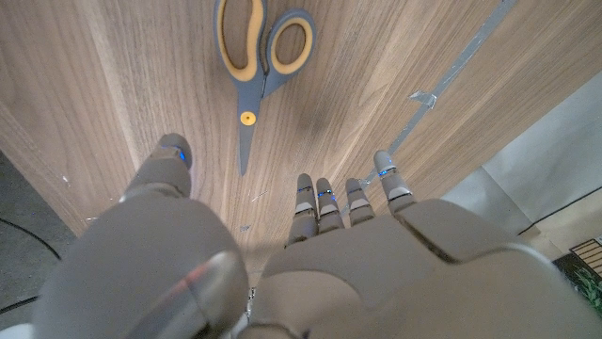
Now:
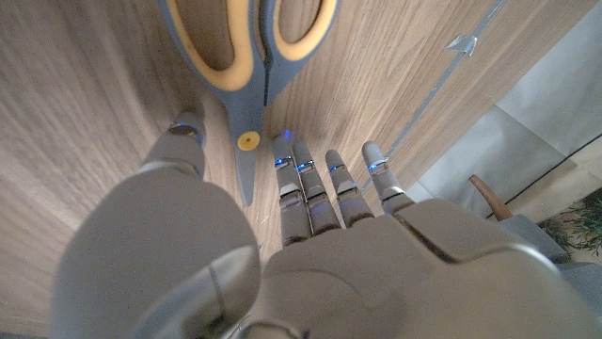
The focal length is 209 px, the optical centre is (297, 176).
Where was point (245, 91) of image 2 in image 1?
[249, 84]
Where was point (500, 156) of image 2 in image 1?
[481, 214]
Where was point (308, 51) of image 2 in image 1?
[293, 70]
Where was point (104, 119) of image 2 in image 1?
[169, 79]
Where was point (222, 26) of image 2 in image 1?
[243, 45]
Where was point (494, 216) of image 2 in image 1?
hidden
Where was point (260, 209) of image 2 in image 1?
[252, 186]
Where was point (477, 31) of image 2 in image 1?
[436, 91]
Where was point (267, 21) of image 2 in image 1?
[268, 48]
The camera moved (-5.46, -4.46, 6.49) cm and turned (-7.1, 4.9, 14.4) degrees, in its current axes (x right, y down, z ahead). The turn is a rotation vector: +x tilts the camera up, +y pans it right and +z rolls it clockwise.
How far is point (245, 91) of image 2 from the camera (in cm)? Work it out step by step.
In image 1: (249, 84)
Lens distortion: small, but non-square pixels can throw off triangulation
Estimated depth ≈ 12.3 cm
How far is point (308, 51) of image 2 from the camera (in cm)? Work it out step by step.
In image 1: (293, 70)
Lens distortion: small, but non-square pixels can throw off triangulation
Estimated depth ≈ 12.8 cm
